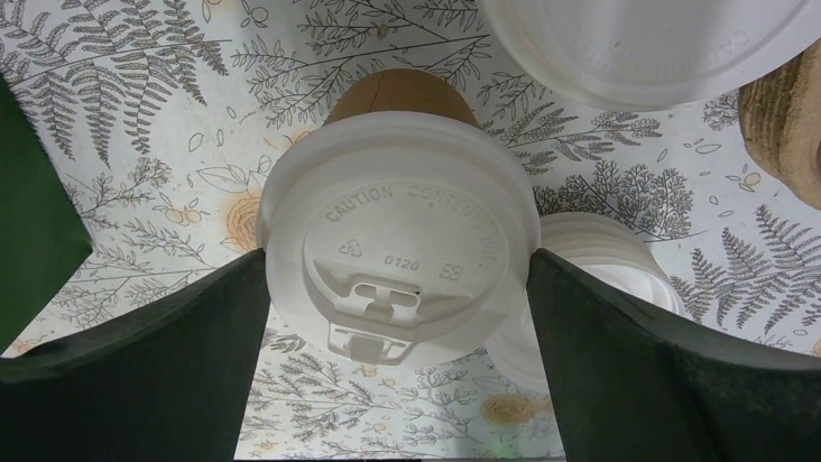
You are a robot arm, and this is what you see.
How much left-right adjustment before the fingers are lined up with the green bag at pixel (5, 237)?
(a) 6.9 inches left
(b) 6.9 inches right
(a)
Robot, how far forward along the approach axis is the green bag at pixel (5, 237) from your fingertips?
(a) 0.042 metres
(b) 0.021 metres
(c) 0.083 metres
(a)
